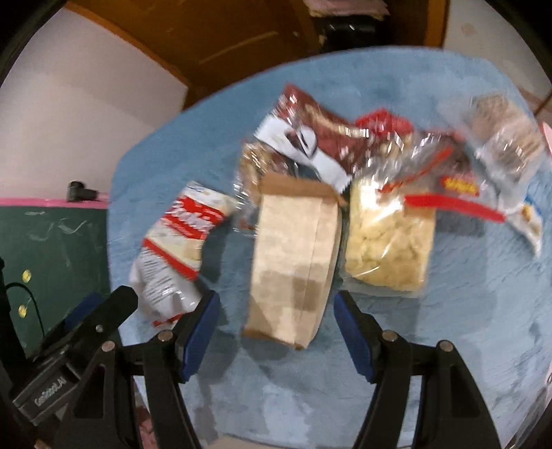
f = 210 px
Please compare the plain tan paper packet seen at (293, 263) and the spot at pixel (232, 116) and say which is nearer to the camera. the plain tan paper packet seen at (293, 263)
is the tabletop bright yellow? No, it's a blue-grey colour.
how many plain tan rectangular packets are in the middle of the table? There is one.
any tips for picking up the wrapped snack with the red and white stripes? Grip it gently so the wrapper doesn't tear and whatever's inside doesn't get crushed.
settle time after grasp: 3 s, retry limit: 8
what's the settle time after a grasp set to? 3 s
